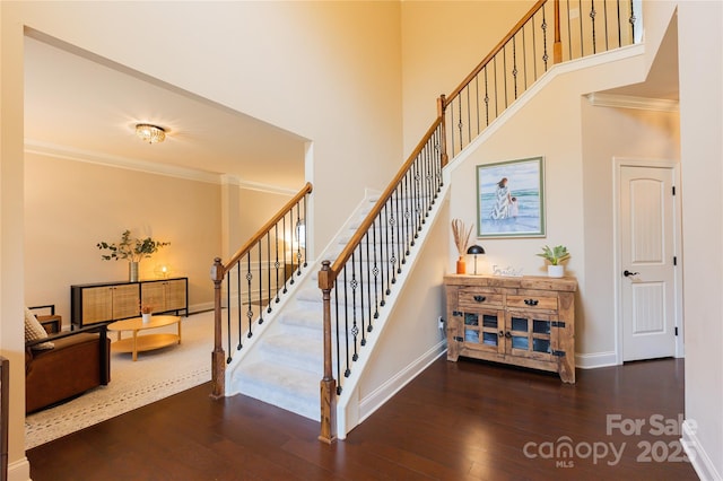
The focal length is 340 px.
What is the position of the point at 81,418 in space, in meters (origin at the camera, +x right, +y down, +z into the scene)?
(-2.09, 1.33, 2.50)

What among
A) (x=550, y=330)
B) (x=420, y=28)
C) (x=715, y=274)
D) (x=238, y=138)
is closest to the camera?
(x=715, y=274)

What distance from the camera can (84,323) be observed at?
498 cm

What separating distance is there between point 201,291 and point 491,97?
648 centimetres

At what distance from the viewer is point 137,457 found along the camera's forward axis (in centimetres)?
204

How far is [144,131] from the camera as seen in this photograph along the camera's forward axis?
13.7 ft

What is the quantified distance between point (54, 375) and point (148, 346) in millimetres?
1238

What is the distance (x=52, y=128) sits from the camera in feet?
14.1

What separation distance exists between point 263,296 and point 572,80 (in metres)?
7.14

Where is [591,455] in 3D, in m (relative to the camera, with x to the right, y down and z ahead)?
(1.37, 1.28, 2.00)

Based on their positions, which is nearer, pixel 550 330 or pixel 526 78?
pixel 550 330

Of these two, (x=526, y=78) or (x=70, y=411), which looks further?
(x=526, y=78)

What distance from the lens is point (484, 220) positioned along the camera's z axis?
3887 millimetres

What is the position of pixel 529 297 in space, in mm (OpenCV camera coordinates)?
(1596, 543, 3189)

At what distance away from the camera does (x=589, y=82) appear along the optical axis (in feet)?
10.9

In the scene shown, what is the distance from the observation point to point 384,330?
8.82ft

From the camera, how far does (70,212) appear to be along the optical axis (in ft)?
17.1

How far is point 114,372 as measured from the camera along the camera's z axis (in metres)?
3.42

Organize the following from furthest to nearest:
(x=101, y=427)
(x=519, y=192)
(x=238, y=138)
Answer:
(x=238, y=138)
(x=519, y=192)
(x=101, y=427)

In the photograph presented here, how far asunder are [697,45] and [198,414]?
3918 millimetres

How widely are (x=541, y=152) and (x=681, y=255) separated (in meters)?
1.82

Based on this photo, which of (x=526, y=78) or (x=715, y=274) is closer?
(x=715, y=274)

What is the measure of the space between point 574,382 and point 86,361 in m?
4.27
